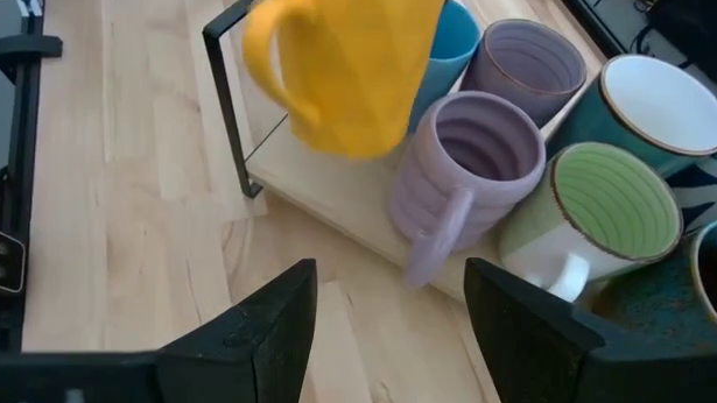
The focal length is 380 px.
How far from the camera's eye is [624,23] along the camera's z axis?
7.017 feet

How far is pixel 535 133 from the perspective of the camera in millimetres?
252

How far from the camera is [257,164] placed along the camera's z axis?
1.096 ft

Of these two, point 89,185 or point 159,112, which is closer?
point 89,185

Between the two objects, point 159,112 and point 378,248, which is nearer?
point 378,248

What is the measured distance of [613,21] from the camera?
2133mm

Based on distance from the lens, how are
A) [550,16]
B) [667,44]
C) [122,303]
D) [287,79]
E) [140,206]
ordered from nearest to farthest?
[287,79]
[122,303]
[140,206]
[550,16]
[667,44]

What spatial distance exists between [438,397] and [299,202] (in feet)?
0.654

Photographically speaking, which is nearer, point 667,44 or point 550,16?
point 550,16

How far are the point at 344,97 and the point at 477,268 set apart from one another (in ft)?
0.397

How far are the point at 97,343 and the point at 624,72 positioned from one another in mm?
450

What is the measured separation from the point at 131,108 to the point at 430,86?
1.015ft

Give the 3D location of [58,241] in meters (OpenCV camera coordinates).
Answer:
(-0.255, 0.034, 0.320)

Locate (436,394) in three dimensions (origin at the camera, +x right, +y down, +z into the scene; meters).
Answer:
(0.064, 0.158, 0.305)

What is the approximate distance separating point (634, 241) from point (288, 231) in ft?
0.899

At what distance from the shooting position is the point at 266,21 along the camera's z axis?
147mm

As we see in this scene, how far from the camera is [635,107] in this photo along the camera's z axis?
266 mm

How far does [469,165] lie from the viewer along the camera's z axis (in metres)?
0.303

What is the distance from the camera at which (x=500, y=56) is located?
0.326 m

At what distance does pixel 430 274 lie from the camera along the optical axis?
233mm

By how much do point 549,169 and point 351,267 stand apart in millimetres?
185

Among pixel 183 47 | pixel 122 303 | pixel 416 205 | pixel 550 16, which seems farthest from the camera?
pixel 550 16

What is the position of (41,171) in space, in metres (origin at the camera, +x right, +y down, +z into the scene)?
(-0.293, -0.027, 0.348)
